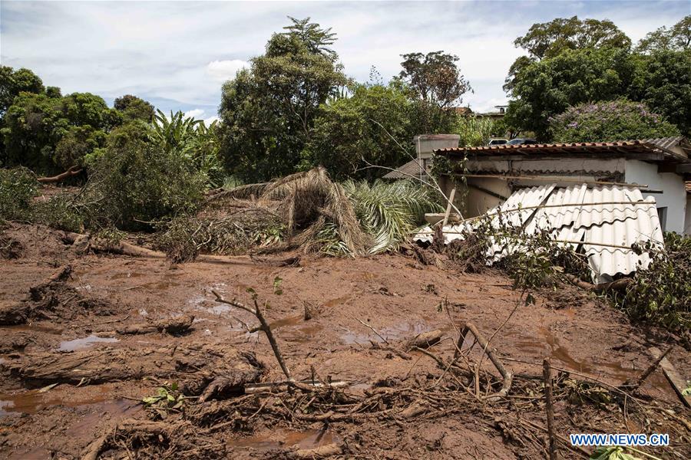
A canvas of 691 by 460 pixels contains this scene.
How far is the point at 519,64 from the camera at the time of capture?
30172 mm

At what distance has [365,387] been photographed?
13.9 feet

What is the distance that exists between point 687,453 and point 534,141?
66.8ft

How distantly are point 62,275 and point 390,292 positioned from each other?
18.1ft

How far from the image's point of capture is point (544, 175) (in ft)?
32.7

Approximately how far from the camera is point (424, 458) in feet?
10.5

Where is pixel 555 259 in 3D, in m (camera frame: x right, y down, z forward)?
(3.52, 0.49, 7.67)

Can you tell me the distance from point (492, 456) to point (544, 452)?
371mm

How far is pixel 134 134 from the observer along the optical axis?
16375 millimetres

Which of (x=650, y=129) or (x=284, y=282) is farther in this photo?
(x=650, y=129)

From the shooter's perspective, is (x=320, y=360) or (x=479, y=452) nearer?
(x=479, y=452)

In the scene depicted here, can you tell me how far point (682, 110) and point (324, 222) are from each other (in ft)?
53.8

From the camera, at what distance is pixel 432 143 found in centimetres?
1223

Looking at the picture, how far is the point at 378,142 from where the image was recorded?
13109 millimetres

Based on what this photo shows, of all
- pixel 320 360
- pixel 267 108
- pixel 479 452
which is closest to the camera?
pixel 479 452

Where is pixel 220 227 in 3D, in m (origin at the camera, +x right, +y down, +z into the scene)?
(-2.82, -0.06, 10.36)

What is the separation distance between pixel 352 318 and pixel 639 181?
6461 mm

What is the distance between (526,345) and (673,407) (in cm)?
169

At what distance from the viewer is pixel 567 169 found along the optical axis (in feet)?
31.3

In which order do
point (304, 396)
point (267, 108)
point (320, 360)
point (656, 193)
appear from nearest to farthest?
point (304, 396)
point (320, 360)
point (656, 193)
point (267, 108)

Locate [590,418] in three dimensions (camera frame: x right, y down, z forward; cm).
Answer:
(196, 152, 367)

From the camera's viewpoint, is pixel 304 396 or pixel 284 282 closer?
pixel 304 396

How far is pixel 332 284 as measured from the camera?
314 inches
